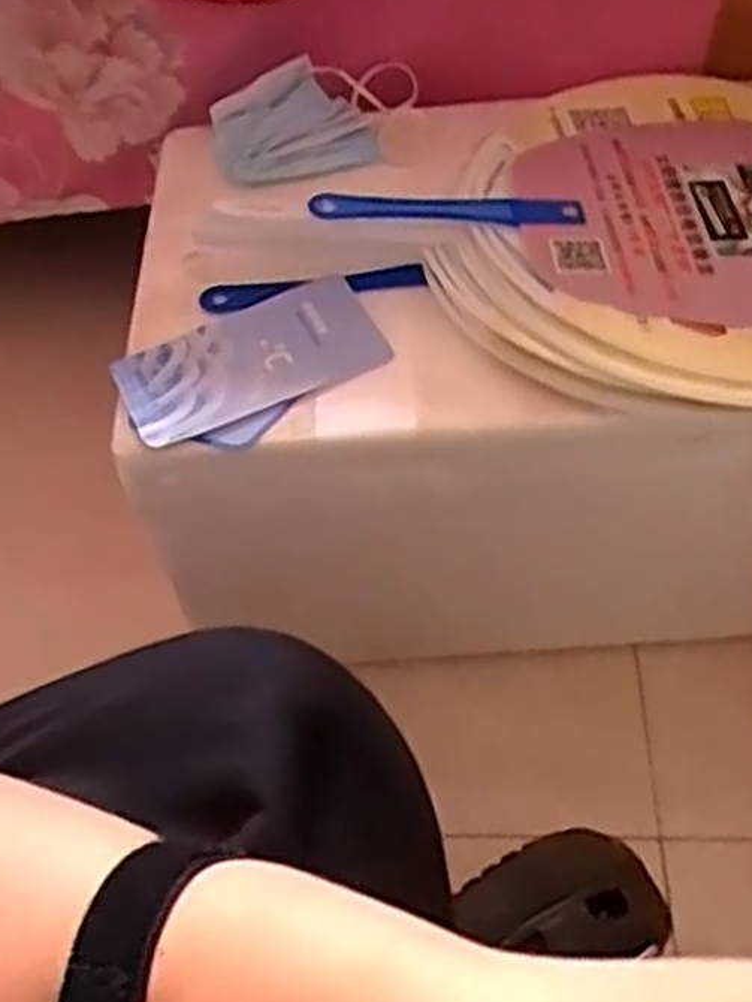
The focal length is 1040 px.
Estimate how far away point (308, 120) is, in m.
0.581
